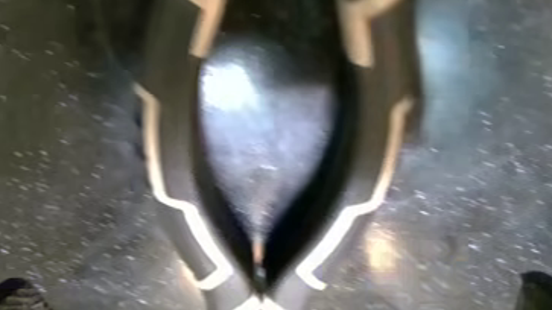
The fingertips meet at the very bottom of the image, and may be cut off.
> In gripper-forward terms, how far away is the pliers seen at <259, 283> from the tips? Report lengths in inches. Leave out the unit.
1
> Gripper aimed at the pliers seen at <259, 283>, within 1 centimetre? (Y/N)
N.
